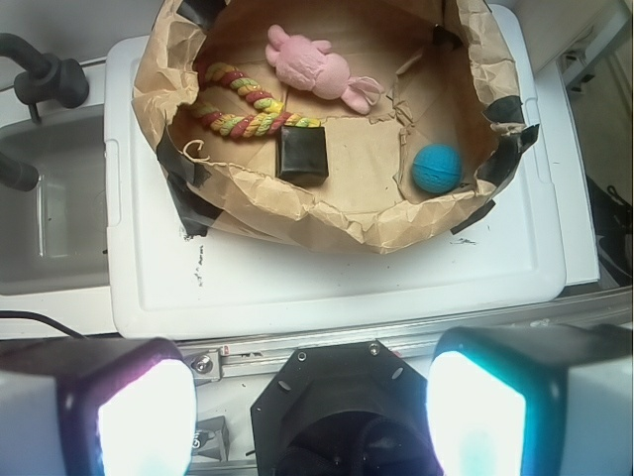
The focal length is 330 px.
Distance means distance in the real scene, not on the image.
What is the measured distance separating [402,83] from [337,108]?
68 millimetres

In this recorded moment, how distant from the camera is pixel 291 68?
0.284 metres

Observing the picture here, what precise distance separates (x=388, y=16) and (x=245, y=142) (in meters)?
0.182

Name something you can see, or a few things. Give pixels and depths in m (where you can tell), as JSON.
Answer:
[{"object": "black box", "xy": [302, 152], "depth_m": 0.283}, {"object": "black hexagonal plate", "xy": [341, 412]}]

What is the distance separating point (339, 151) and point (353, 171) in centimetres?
2.3

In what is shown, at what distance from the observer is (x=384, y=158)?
0.306 metres

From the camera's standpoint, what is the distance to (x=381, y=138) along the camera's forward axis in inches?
12.11

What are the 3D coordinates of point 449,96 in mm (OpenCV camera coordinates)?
(139, -137, 299)

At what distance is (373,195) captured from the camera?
301 millimetres

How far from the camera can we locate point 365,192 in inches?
11.86

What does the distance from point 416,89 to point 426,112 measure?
0.081ft

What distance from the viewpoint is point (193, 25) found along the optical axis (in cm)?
21.7

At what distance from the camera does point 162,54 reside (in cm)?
20.8

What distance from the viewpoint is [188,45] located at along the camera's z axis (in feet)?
0.715

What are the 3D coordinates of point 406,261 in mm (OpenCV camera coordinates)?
(98, 17, 303)
